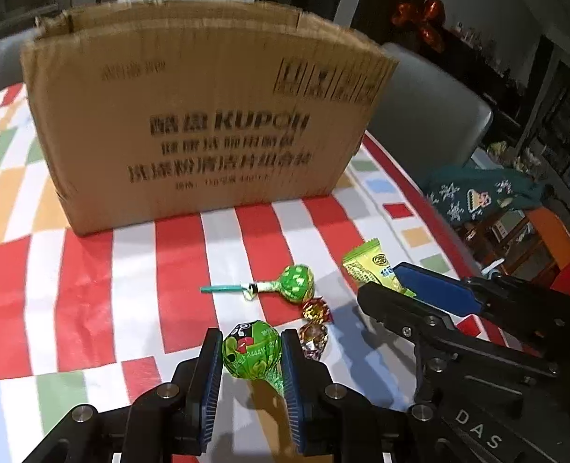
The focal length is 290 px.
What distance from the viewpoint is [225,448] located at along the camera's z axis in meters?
0.124

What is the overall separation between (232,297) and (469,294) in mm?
147

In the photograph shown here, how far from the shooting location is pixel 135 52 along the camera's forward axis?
0.104 m

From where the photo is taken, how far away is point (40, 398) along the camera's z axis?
4.02 inches

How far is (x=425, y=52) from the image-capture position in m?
2.041

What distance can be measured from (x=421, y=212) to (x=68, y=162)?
343mm

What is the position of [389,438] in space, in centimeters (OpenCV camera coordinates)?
(3.0, 5.3, 5.8)

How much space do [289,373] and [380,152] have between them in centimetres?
35.7

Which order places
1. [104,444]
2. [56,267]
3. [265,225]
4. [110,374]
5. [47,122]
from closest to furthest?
1. [104,444]
2. [47,122]
3. [110,374]
4. [56,267]
5. [265,225]

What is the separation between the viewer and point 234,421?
13.6 cm

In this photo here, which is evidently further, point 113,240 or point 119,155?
point 113,240

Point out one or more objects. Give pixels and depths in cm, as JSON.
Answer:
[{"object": "desk", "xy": [20, 283], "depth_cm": 14.0}, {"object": "green lollipop", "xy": [252, 349], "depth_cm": 10.5}, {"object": "cardboard box", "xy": [203, 119], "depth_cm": 15.5}]

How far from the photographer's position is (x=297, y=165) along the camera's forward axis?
223 millimetres

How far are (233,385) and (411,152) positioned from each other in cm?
68.3

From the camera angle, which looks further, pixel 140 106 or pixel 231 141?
pixel 231 141

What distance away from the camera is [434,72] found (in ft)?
1.890

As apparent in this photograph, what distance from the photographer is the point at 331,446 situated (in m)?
0.062

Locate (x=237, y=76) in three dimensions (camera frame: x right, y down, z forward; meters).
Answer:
(-0.023, -0.086, 0.140)
